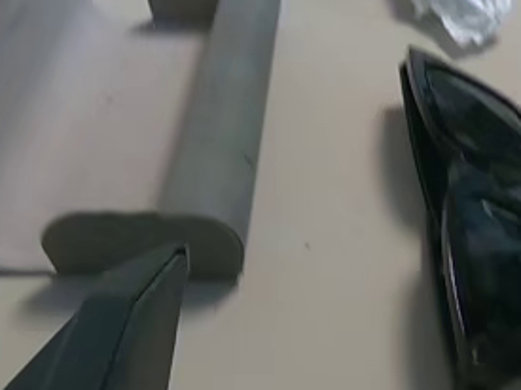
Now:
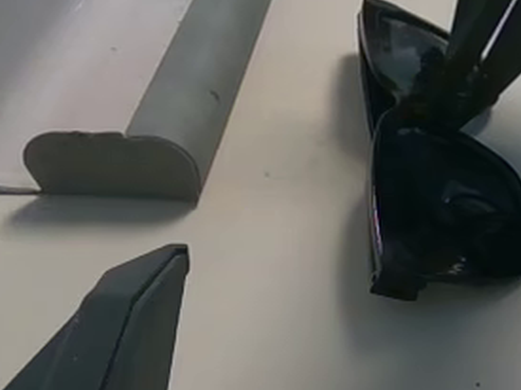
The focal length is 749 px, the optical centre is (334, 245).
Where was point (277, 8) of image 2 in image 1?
[281, 54]
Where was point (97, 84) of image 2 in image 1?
[97, 142]
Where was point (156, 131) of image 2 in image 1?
[197, 207]
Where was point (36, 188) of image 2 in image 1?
[51, 270]
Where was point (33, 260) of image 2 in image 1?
hidden
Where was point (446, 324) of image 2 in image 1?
out of view
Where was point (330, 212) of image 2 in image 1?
[385, 290]
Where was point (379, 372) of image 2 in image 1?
out of view
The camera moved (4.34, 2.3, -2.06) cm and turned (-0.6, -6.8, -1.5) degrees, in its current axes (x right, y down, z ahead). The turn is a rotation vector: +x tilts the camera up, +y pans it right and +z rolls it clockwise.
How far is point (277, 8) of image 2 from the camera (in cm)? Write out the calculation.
In image 1: (281, 54)
Lens distortion: small
Corrected for the turn = (281, 54) rotated by (0.6, 6.8, 1.5) degrees = (375, 46)
Parallax in x = 375 - 277 = 98 px
Pixels from centre = 375 - 334 = 41 px
Depth = (focal length * move right - pixels from centre * move ahead) / parallax = (749 * 4.34 - 41 * (-2.06)) / 98 = (3250.66 - (-84.46)) / 98 = 3335.12 / 98 = 34.0 cm
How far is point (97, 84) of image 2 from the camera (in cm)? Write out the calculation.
In image 1: (97, 142)
Lens distortion: small
Corrected for the turn = (97, 142) rotated by (0.6, 6.8, 1.5) degrees = (194, 132)
Parallax in x = 194 - 97 = 97 px
Pixels from centre = 194 - 334 = -140 px
Depth = (focal length * move right - pixels from centre * move ahead) / parallax = (749 * 4.34 - (-140) * (-2.06)) / 97 = (3250.66 - 288.4) / 97 = 2962.26 / 97 = 30.5 cm
